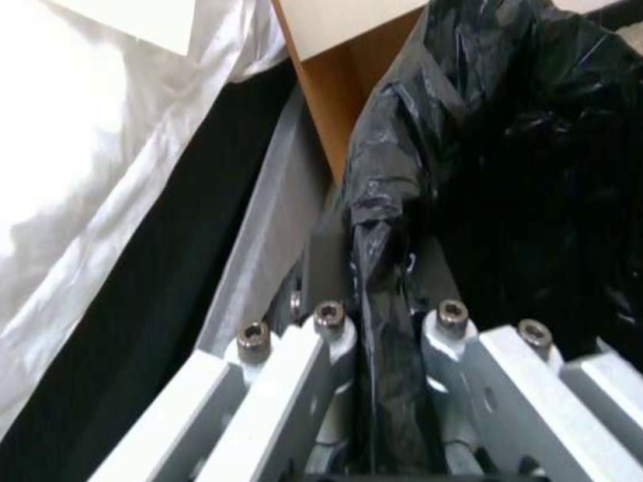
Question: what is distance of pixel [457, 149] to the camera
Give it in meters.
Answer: Estimated at 0.137 m.

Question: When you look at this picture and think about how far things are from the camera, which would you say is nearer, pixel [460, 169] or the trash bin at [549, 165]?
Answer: Pixel [460, 169], it seems.

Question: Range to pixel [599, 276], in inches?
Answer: 7.5 in.

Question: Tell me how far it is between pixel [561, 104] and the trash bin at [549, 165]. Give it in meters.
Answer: About 0.023 m apart.

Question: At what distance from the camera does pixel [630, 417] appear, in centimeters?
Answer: 6.6 cm.

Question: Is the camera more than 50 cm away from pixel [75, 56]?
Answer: Nope

